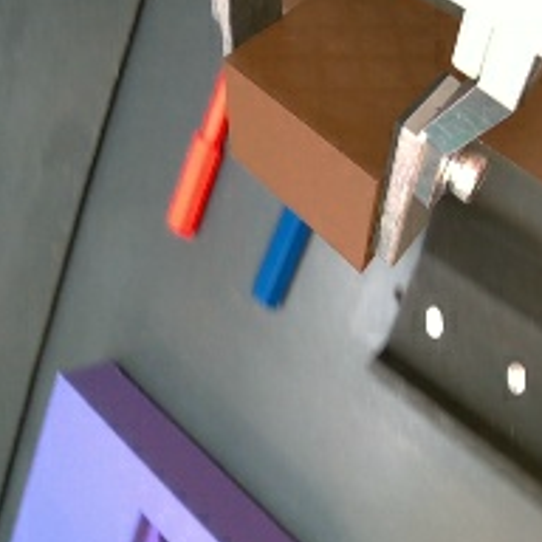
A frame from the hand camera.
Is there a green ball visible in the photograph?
No, there is no green ball visible in the photograph.
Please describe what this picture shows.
The picture shows a brown block between metallic gripper fingers above a grey surface, with a red-orange stick-like object, a blue stick-like object, a purple object and a dark panel with holes nearby.
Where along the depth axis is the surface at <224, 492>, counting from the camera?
The surface at <224, 492> sits about 12.7 inches away.
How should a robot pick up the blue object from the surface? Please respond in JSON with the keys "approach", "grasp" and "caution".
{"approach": "Set down the brown block first, then descend from above the blue object.", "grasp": "Close the fingers gently across its narrow sides.", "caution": "Avoid disturbing the red-orange object nearby."}
